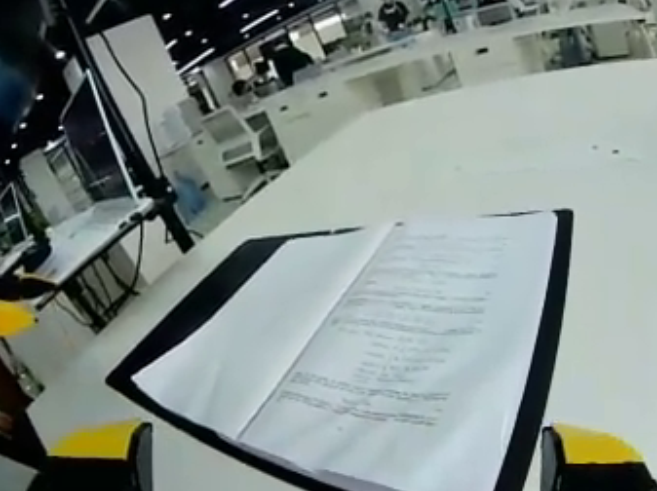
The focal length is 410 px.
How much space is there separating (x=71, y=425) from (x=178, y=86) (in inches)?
187.25

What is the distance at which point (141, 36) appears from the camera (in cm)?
416.3

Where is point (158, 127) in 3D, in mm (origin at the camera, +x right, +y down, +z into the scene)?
(-1830, -1276, 4065)

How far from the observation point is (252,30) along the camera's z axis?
17.422 ft

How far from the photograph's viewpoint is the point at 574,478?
0.089 metres

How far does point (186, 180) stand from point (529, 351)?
4.175 metres

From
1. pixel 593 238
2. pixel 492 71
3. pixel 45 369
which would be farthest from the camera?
pixel 492 71

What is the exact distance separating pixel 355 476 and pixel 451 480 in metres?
0.056

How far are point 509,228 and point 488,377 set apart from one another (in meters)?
0.184

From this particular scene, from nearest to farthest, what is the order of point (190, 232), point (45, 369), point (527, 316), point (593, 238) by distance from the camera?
point (527, 316)
point (593, 238)
point (190, 232)
point (45, 369)

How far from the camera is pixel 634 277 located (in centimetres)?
25.1

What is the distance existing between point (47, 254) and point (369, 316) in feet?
2.450

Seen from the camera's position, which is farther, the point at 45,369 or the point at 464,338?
the point at 45,369

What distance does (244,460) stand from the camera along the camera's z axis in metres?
0.267

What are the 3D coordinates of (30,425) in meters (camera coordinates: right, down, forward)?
(-0.426, 0.252, 0.431)

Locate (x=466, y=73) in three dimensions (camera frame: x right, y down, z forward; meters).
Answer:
(0.812, -1.025, 2.195)

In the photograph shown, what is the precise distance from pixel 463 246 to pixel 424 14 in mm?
5793

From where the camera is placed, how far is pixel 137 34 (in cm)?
411.9

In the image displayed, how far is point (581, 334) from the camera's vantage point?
0.777ft

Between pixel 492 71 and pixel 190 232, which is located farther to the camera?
pixel 492 71

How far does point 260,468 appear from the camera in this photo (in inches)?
10.07

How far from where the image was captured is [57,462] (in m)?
0.100

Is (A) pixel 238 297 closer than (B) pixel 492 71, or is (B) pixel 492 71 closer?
(A) pixel 238 297
